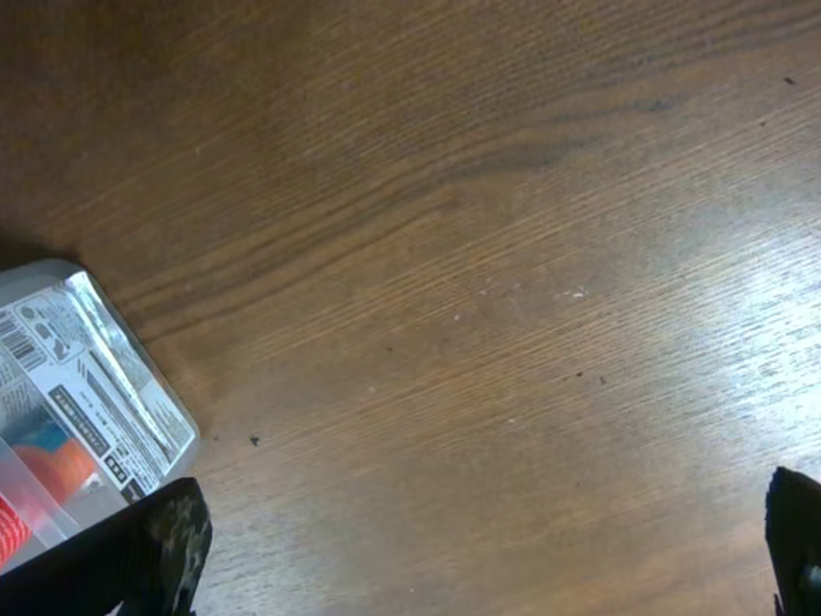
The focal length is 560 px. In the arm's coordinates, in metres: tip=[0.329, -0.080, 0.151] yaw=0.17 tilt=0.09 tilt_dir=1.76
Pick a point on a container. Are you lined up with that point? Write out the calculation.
Container: pixel (57, 421)
Where the gripper would land: (468, 262)
Error right in the image ≈ -0.147 m
Error up in the image ≈ -0.040 m
Image right, in the arm's axes = (cos(yaw), sin(yaw)) = (cos(0.17), sin(0.17)) = (0.986, 0.169)
Image up, in the arm's axes = (-sin(yaw), cos(yaw)) = (-0.169, 0.986)
Move = error right × image right + error up × image up = -0.147 × (0.986, 0.169) + (-0.040) × (-0.169, 0.986) = (-0.138, -0.064) m
Goal = tip + move = (0.329, -0.080) + (-0.138, -0.064) = (0.191, -0.144) m
Distance to move = √((-0.138)² + (-0.064)²) = 0.152 m
Lined up (within 0.02 m)? 0.152 ≥ 0.02, so no
